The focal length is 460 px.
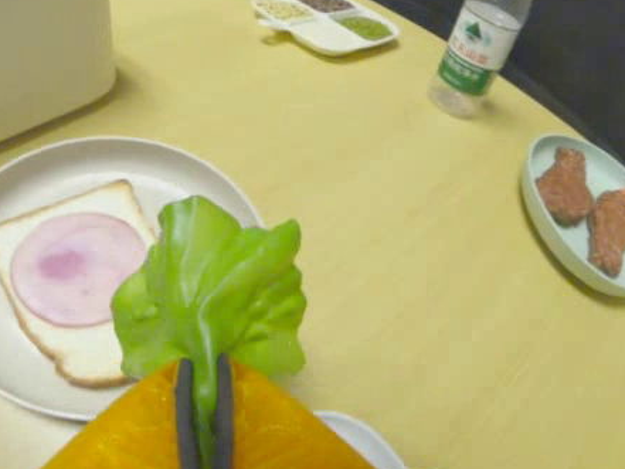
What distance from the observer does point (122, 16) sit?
18.37 inches

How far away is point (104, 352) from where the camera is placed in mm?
216

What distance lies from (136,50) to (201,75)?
8.8cm

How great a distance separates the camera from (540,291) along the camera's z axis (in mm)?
350

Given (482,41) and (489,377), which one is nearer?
(489,377)

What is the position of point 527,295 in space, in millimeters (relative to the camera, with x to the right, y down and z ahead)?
(175, 59, 344)

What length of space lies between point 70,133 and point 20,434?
271mm

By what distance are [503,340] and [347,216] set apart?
0.162 meters

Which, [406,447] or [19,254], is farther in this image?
[406,447]

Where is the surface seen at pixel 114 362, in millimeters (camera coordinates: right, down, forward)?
(-97, 78, 215)

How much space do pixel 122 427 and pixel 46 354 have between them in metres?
0.140

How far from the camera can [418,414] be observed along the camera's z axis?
270mm

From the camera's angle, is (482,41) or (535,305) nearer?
(535,305)

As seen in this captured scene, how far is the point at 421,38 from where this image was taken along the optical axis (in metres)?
0.569

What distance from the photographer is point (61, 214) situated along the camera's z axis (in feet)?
0.815

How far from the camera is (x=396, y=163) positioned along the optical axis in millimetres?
402

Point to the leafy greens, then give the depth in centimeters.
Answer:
(210, 288), 14.6 centimeters

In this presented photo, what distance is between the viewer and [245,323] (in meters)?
0.153

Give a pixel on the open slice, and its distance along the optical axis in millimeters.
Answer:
(44,318), 212 millimeters
